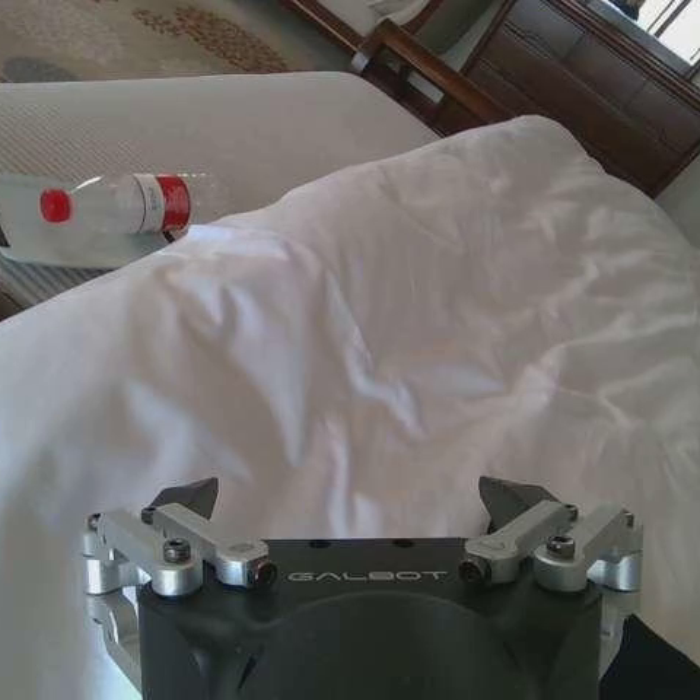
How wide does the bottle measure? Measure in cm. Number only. 6.2
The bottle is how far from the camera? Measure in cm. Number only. 59.8
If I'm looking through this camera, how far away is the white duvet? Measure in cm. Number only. 52.9
